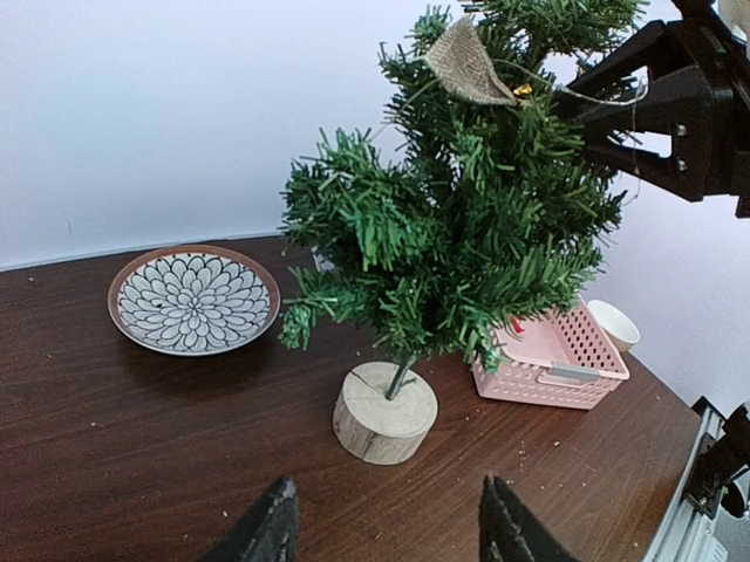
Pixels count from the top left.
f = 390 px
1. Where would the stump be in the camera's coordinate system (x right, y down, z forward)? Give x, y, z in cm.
(-0.4, 11.9, 32.9)
